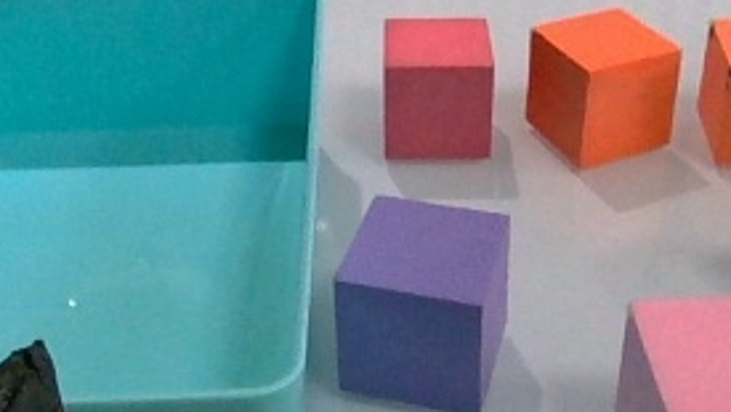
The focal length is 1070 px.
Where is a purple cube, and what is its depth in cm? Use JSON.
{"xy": [421, 280], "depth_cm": 40.1}
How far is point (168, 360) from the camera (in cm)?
45.6
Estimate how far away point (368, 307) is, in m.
0.406
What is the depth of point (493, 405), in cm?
43.4
